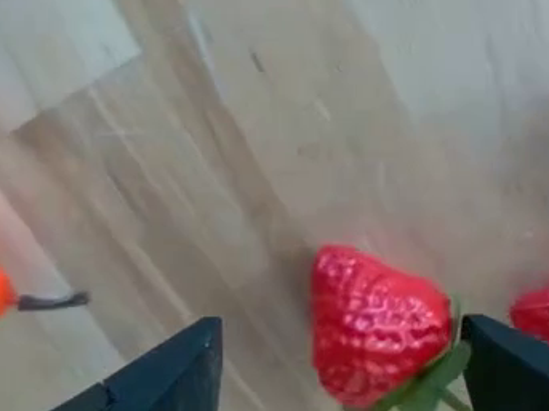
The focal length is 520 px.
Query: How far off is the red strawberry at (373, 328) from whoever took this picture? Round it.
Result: 0.10 m
